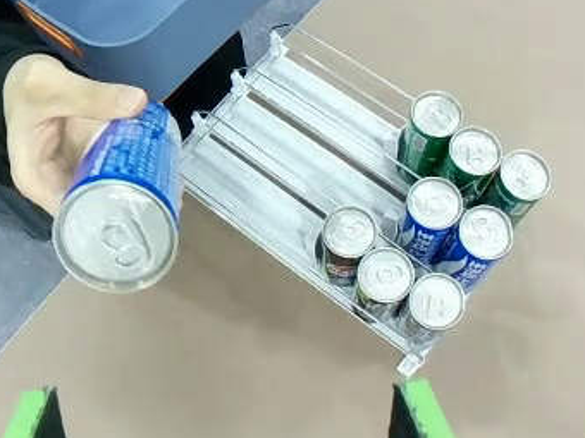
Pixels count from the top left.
Who's farther from the camera here, point 381,361 or point 508,50?
(A) point 508,50
(B) point 381,361
A
How far does point 59,162 lie from the point of view of this shot?
(A) 22.6 centimeters
(B) 13.7 centimeters
(C) 37.2 centimeters
(D) 61.3 centimeters
C
does the dispenser located at 288,122 sit closer to the lens than point 387,313 does
(A) Yes
(B) No
B
Can you estimate how far the dispenser located at 288,122 is from point 381,361?
(A) 15.1 centimeters
(B) 61.7 centimeters
(C) 30.5 centimeters
(D) 7.5 centimeters
C
Identify whichever of point 262,42 and point 367,86 lies farther from the camera.
(A) point 367,86
(B) point 262,42
B
